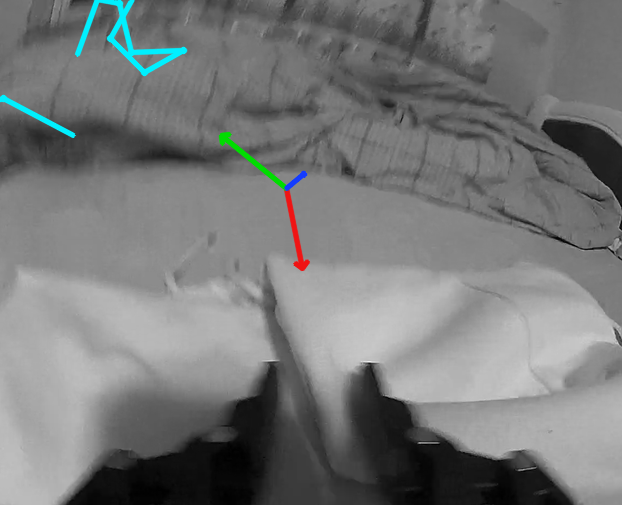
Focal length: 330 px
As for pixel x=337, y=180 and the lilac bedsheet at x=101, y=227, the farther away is pixel x=337, y=180.
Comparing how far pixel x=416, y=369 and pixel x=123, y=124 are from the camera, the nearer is pixel x=416, y=369.
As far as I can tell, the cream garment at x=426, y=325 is 0.168 meters from the camera.
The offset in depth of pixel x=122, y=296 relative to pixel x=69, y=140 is -0.207 meters.
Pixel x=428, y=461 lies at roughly 0.066 meters from the camera.
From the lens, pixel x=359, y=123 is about 0.578 meters away.
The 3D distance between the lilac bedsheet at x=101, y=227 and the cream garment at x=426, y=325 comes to 0.284 meters.
